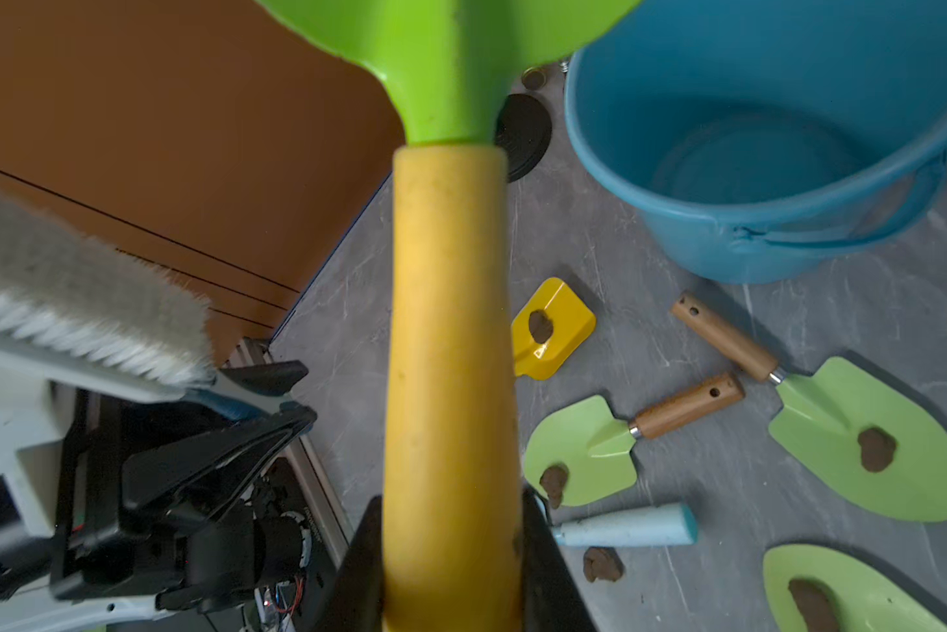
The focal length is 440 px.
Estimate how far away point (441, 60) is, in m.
0.071
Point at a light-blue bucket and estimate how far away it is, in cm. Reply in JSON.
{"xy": [783, 92], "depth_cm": 36.5}
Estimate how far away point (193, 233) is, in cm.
57.8
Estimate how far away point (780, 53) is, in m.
0.339
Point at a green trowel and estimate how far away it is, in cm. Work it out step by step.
Pixel: (861, 436)
Edges: (791, 453), (849, 362)
Size in pixels = sqrt((849 - 791)**2 + (453 - 362)**2) = 108 px
Actual size ~ 7.2 cm
Distance from the camera = focal length * actual size / size in pixels = 440 * 7.2 / 108 = 29.3 cm
